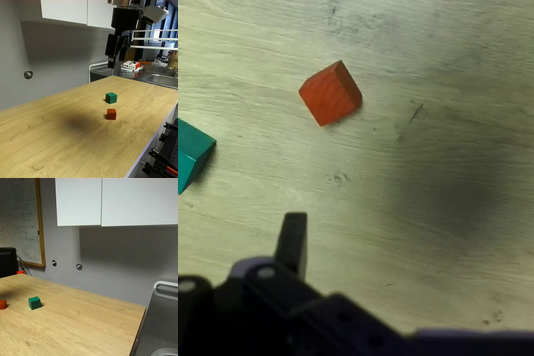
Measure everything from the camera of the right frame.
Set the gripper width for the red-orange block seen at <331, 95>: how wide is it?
Approximately 4.9 cm
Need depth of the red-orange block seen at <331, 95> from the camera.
Approximately 39.6 cm
